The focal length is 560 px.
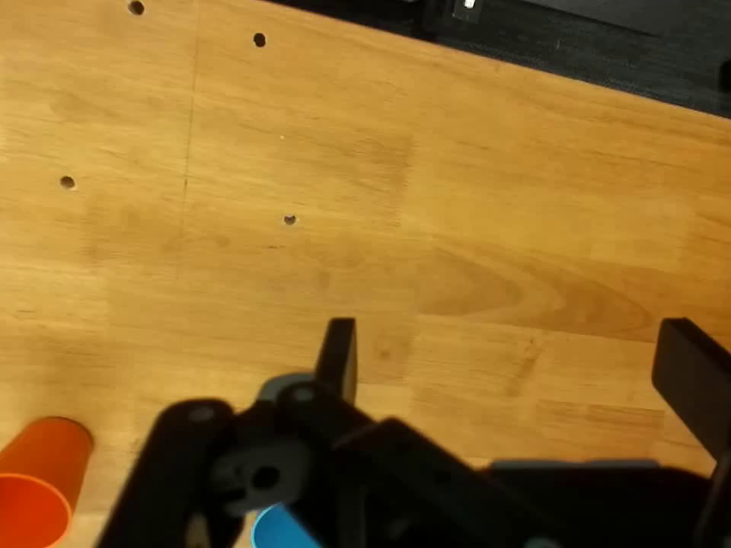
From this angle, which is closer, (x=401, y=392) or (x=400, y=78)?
(x=400, y=78)

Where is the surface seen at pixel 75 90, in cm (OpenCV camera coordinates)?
(-19.7, -12.6, 39.9)

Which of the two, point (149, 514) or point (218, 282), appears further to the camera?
point (218, 282)

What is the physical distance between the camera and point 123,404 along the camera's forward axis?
497mm

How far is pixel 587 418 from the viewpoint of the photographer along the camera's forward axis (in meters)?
0.556

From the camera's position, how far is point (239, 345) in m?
0.486

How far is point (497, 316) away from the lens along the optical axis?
1.639ft

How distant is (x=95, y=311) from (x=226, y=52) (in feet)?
0.748

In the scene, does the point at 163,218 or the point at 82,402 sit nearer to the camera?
the point at 163,218

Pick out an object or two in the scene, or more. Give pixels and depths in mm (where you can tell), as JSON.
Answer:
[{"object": "blue cup", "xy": [281, 532]}, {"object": "orange cup", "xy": [46, 457], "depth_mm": 438}]

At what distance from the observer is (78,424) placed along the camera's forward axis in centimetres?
49.6

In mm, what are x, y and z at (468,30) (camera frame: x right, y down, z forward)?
(212, -499, 1131)

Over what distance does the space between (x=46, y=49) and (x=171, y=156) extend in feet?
0.325

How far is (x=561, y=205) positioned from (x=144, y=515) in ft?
1.439

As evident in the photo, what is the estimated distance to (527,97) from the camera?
0.427 m

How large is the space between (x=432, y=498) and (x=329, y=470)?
2.5 cm

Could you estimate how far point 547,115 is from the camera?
433 mm

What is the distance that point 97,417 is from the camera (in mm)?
499
